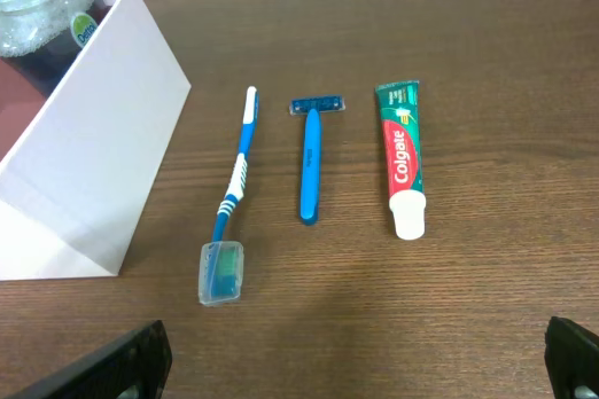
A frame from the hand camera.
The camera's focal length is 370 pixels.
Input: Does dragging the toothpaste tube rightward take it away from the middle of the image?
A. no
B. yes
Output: B
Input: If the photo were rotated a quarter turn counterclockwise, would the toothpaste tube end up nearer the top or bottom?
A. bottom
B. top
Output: B
